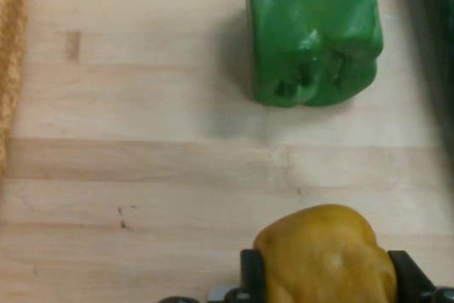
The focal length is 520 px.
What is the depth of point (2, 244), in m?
0.274
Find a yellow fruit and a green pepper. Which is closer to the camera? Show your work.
Yellow fruit: at (330, 277), depth: about 15.8 cm
Green pepper: at (317, 35), depth: about 23.5 cm
Comparison: 15.8 < 23.5
Answer: yellow fruit
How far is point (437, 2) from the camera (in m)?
0.293
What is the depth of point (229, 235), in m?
0.272
